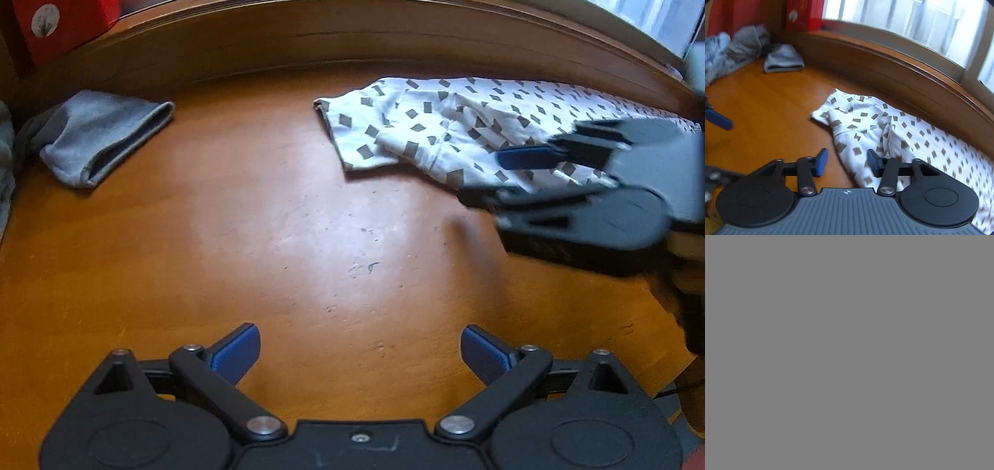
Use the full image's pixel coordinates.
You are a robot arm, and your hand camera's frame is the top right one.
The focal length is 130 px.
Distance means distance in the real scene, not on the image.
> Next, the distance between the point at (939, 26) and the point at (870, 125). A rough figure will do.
16 in.
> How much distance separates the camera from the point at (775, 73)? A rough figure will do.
12 in.
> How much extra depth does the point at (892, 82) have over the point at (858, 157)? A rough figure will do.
5 in.
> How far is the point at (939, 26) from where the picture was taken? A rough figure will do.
11 in.
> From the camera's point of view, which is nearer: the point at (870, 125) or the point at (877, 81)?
The point at (870, 125).
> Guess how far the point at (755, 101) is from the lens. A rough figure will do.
9 in.
